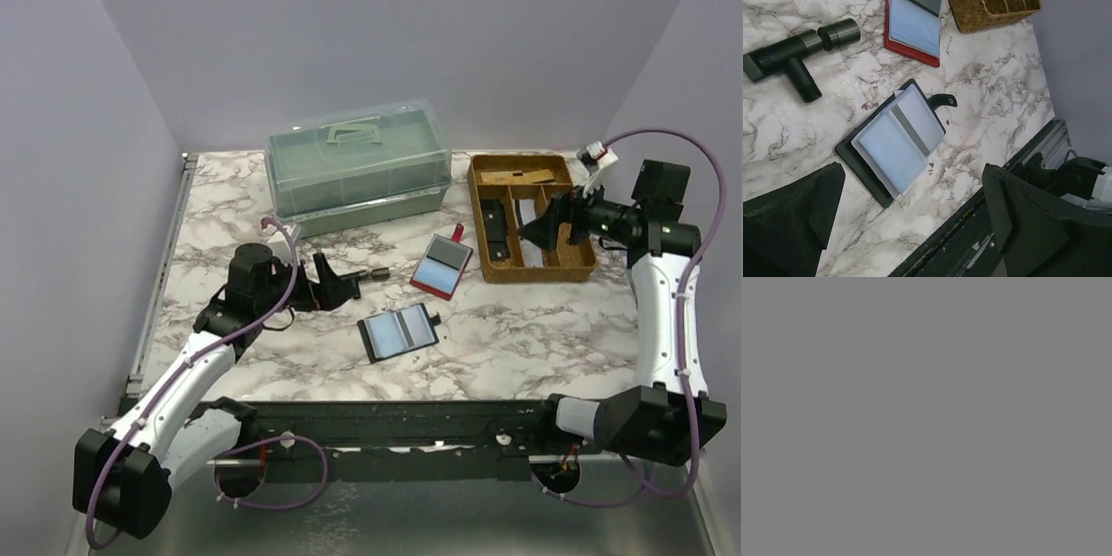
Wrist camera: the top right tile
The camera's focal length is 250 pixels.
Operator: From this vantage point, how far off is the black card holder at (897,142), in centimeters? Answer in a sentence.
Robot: From the viewpoint of this photo, the black card holder at (897,142) is 32.6 cm away.
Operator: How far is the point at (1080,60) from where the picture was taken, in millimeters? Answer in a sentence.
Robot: From where the picture was taken, the point at (1080,60) is about 669 mm away.
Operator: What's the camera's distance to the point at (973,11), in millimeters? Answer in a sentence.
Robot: The camera sees the point at (973,11) at a depth of 423 mm.
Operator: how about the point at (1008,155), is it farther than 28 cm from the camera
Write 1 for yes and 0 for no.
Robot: 1
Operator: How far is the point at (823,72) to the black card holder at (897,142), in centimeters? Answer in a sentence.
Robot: The vector from the point at (823,72) to the black card holder at (897,142) has a length of 12.2 cm.
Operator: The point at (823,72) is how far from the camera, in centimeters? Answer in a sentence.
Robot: Relative to the camera, the point at (823,72) sits at a depth of 27.9 cm.
